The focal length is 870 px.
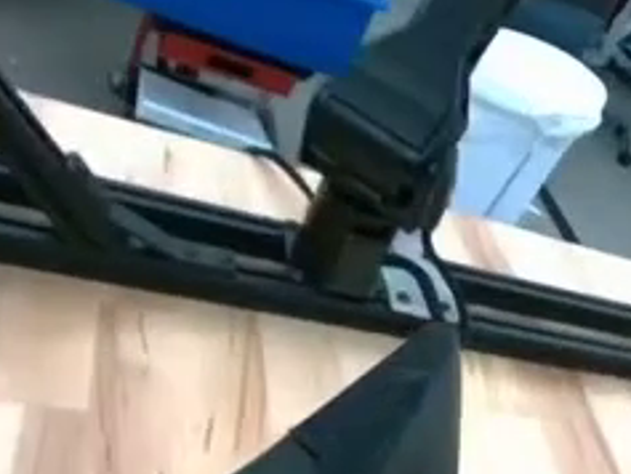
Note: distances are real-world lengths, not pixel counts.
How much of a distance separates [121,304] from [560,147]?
141.2 centimetres

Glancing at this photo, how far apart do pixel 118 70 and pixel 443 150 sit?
1948 millimetres

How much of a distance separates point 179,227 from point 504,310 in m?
0.23

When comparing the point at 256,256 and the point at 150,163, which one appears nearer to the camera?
the point at 256,256

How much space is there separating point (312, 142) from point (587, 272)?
33.1 centimetres

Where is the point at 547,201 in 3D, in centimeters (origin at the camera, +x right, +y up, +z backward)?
(76.8, 11.9, -278.1)

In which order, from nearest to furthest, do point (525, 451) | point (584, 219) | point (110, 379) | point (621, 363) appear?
point (110, 379), point (525, 451), point (621, 363), point (584, 219)

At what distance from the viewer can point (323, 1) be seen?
6.061 ft

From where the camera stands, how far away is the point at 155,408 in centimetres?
44.6

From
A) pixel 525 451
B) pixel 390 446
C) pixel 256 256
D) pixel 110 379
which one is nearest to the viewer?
pixel 390 446

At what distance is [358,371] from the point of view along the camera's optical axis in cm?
51.8

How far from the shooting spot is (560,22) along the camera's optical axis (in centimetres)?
262.1

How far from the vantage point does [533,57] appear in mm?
1790

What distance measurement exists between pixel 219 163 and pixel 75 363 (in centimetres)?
23.0

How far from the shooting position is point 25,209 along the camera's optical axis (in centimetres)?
51.6

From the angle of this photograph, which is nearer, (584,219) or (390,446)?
(390,446)

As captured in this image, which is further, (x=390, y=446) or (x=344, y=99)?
(x=344, y=99)

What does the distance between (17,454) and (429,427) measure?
1.156 feet

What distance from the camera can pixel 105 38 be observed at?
95.47 inches

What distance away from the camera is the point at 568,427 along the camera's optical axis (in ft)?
1.77

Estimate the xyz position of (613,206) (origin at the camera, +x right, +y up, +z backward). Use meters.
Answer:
(1.069, 0.109, -2.965)

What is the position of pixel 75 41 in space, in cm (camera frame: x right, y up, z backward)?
(-58.0, 49.5, -235.7)

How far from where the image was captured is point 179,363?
1.562 ft
